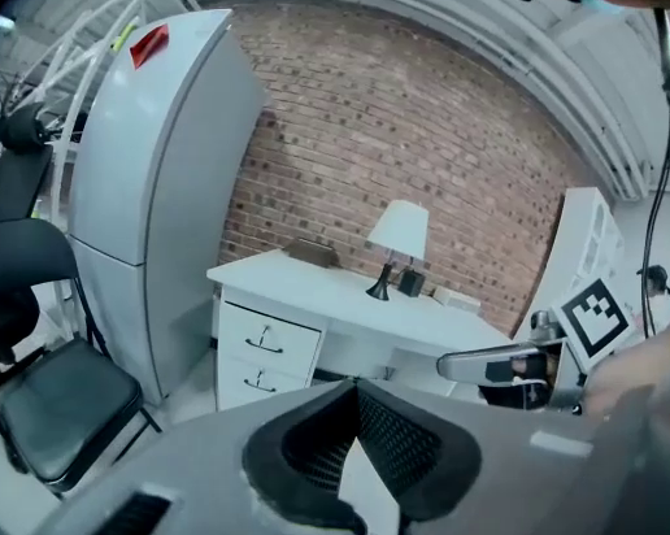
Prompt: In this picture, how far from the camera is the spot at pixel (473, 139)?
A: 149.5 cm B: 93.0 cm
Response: B

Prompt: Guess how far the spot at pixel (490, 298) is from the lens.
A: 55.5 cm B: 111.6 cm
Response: B

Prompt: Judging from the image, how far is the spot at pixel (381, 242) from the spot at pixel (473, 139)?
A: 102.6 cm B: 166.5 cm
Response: A

